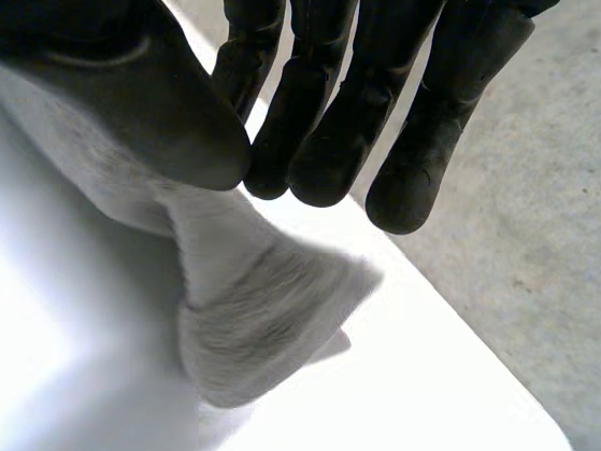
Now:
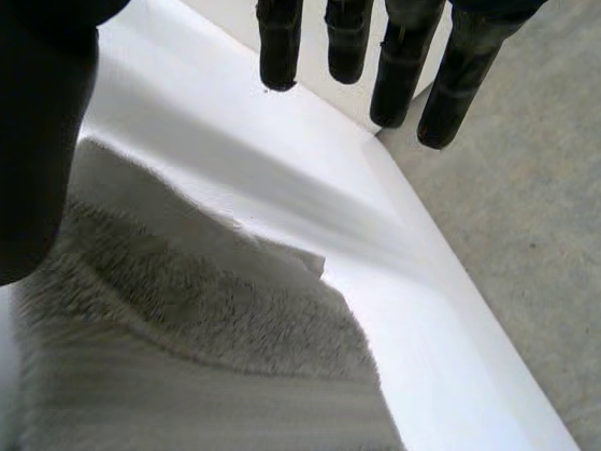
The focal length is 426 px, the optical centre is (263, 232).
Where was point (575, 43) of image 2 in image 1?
out of view
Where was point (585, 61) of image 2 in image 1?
out of view
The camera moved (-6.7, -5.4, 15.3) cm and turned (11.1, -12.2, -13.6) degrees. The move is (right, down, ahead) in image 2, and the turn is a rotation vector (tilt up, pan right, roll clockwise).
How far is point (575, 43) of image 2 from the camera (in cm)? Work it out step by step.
Match in image 1: out of view, so can't triangulate
Depth ≈ 58.8 cm
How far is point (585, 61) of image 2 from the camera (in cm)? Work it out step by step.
Match in image 1: out of view, so can't triangulate
Depth ≈ 57.8 cm
